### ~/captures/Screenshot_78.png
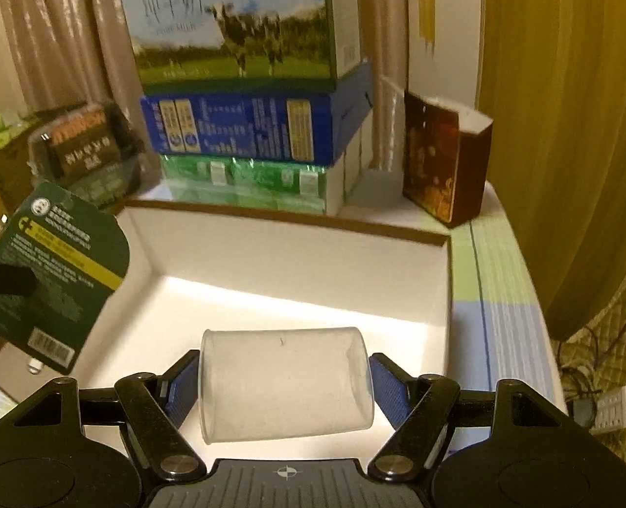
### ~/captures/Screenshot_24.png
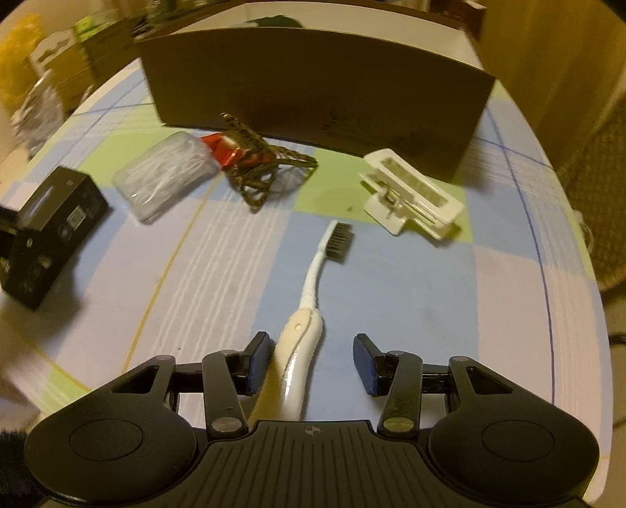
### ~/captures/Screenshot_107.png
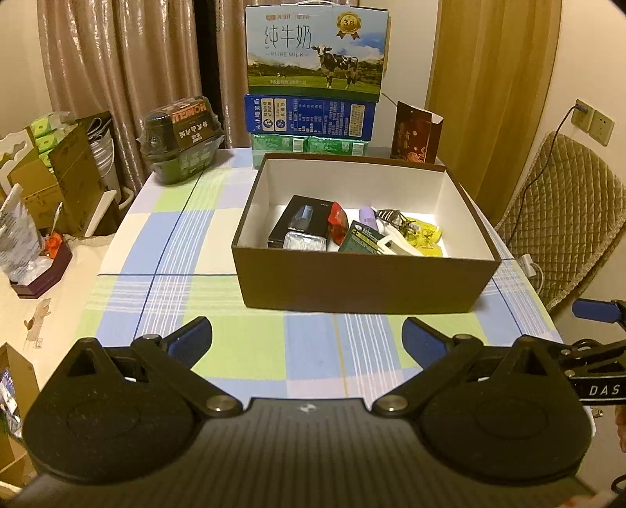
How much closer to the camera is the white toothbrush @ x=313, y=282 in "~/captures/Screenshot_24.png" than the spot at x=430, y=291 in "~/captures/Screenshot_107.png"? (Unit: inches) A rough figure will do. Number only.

7

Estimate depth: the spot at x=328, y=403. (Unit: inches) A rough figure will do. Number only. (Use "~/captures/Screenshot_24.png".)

6

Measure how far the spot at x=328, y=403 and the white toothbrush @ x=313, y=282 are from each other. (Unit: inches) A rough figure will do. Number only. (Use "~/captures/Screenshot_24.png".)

3

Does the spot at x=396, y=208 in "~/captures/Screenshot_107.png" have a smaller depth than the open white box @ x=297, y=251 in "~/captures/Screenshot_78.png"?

No

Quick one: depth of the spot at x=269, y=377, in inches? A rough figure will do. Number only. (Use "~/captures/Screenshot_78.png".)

5

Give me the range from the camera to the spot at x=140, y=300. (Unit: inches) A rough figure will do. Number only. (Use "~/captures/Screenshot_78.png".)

16

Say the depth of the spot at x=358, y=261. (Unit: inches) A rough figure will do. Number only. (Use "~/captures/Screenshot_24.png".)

8

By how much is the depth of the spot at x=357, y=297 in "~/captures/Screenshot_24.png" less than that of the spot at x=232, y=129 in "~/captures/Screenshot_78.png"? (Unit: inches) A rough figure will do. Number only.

10

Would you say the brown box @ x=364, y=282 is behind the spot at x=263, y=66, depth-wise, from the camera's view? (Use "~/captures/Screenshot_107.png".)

No

